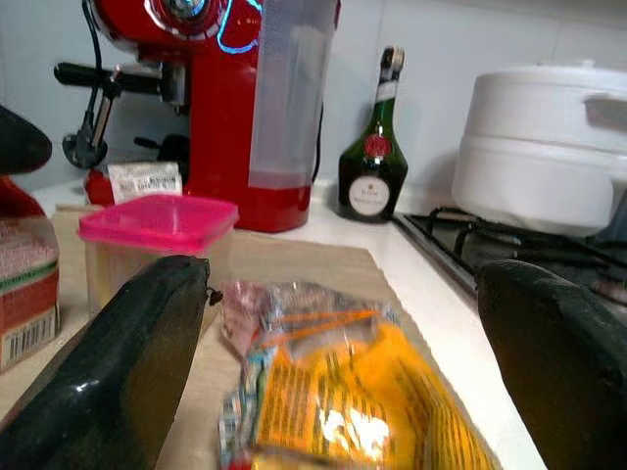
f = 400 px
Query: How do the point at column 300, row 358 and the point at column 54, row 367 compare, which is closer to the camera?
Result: point at column 54, row 367
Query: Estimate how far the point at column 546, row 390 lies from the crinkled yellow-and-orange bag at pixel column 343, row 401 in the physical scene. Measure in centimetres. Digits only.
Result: 7.2
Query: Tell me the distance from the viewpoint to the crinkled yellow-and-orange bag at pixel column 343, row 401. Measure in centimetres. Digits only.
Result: 13.1
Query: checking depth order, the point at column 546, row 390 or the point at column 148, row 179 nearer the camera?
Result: point at column 546, row 390
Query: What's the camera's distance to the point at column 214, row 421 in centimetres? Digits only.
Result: 15.5
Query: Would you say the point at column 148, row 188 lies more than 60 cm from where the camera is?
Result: No
